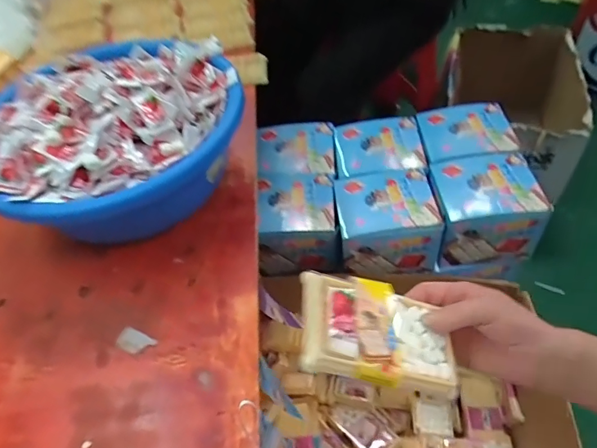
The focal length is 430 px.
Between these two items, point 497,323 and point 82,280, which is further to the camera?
point 82,280

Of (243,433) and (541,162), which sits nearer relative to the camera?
(243,433)

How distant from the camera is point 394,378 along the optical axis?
328mm

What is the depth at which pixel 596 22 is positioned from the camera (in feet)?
4.77

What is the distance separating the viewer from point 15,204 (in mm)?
424

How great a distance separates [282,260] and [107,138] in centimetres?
39.8

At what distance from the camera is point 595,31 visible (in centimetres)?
146.1

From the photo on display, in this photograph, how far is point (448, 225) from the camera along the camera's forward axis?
0.72 m

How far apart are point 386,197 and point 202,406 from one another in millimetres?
476

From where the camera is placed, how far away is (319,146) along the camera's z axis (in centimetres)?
85.8

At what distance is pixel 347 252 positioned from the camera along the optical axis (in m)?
0.75

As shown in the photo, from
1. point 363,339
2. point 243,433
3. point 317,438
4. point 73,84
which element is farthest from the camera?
point 317,438

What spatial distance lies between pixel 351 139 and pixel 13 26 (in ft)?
2.31

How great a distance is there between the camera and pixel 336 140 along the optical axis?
869mm

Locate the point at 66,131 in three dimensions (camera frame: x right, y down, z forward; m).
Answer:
(-0.251, -0.100, 0.471)

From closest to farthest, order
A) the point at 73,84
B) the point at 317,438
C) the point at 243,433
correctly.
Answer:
the point at 243,433
the point at 73,84
the point at 317,438

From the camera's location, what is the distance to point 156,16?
0.92 meters

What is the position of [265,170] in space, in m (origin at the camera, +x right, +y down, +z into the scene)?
(-0.062, -0.101, 0.826)

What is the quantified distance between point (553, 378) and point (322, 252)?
45.4 centimetres

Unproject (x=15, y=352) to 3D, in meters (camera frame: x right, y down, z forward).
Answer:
(-0.299, 0.135, 0.459)

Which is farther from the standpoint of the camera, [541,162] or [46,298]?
[541,162]

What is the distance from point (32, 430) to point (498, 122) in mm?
850

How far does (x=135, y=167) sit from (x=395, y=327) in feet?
1.03
